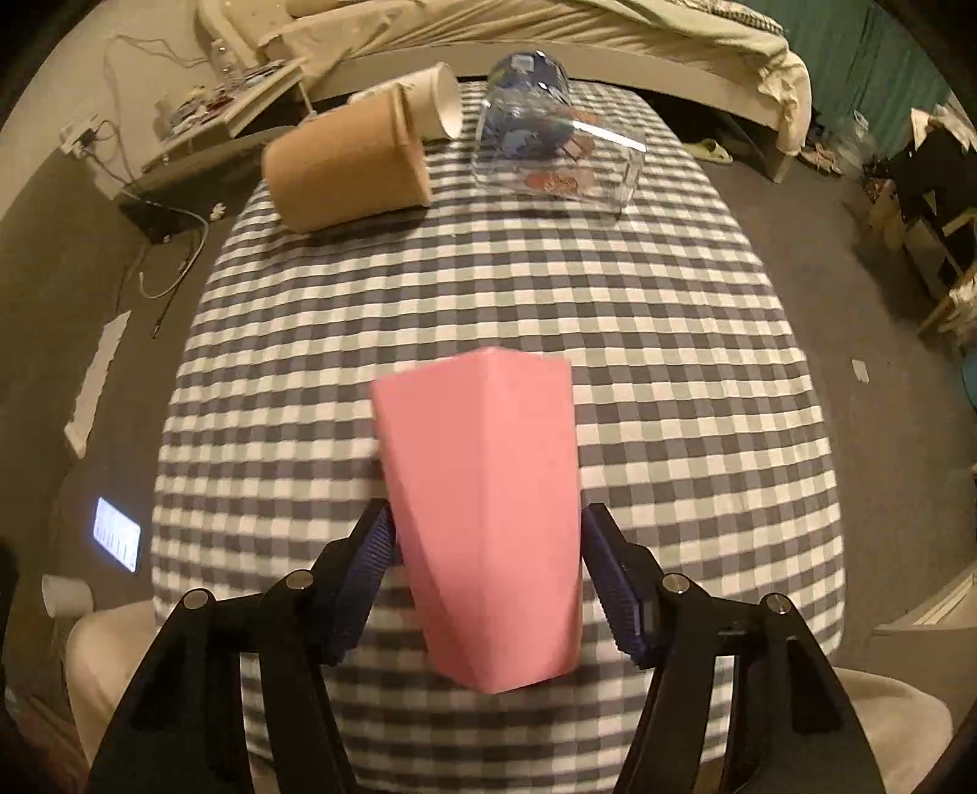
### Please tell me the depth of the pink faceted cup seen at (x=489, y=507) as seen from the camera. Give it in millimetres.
88 mm

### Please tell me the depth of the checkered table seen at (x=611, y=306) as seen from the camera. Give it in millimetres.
183 mm

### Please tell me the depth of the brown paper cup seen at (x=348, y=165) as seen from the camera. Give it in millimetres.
160 mm

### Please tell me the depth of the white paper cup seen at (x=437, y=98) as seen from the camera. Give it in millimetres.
204 mm

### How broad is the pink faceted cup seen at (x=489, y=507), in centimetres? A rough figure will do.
5 cm

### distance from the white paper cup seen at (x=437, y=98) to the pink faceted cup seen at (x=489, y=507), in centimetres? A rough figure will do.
28 cm

